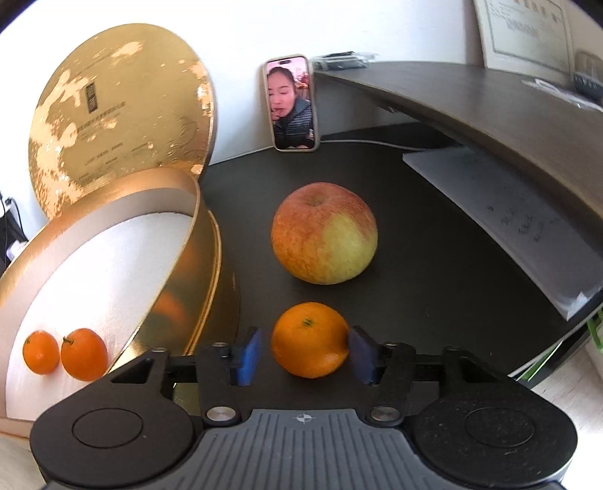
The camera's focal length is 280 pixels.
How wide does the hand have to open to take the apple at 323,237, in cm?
Around 8.0 centimetres
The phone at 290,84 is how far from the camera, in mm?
Around 374 millimetres
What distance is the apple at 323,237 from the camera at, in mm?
Around 187 millimetres
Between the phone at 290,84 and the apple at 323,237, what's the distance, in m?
Around 0.324 metres
